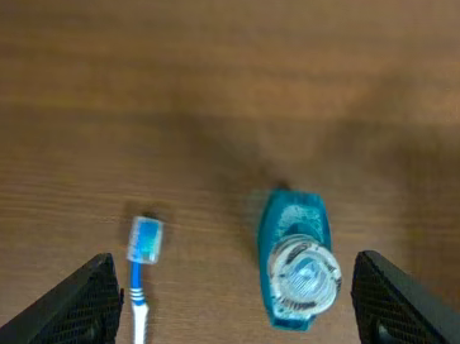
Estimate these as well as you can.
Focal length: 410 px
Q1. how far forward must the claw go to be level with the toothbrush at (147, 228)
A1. 20 cm

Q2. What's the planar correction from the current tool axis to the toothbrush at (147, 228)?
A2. Left by 8 cm, down by 16 cm

